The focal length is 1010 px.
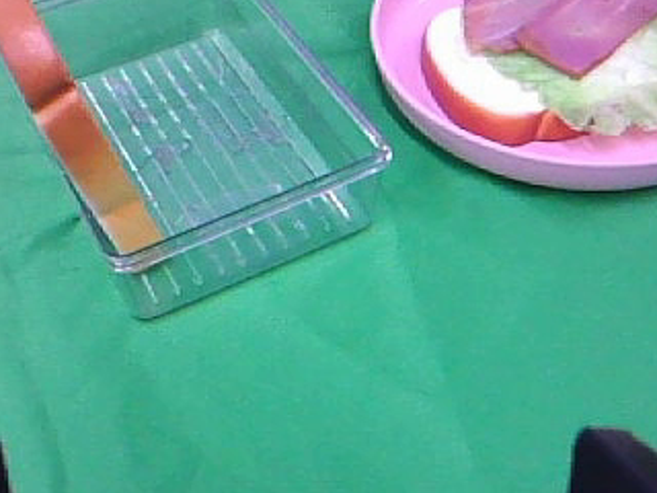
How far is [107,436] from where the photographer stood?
40.5 cm

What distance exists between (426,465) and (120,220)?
161 mm

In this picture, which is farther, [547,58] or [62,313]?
[547,58]

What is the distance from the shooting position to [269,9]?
0.505 metres

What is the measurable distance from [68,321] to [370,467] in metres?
0.149

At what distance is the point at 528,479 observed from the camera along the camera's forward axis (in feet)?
1.284

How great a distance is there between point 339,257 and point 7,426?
0.161 metres

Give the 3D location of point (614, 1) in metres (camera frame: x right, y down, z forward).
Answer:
(0.145, -0.124, 0.522)

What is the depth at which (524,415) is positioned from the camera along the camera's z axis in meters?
0.409

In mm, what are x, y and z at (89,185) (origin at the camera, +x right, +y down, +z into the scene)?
(-97, -25, 408)

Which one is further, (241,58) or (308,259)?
(241,58)

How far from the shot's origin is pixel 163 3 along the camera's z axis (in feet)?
1.807

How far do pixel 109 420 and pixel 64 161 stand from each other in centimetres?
10.6

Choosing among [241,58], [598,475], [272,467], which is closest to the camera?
[598,475]

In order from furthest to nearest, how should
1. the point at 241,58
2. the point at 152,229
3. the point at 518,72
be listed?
the point at 241,58 > the point at 518,72 > the point at 152,229

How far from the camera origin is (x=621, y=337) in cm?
43.3

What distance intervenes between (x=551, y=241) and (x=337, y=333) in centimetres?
11.0

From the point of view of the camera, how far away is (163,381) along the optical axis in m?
0.422

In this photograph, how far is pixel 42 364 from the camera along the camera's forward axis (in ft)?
1.405

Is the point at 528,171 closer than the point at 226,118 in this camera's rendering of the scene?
Yes

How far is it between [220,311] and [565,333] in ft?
0.486

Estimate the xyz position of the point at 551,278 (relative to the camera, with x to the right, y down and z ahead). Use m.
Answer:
(0.098, 0.014, 0.455)

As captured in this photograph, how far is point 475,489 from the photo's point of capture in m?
0.388
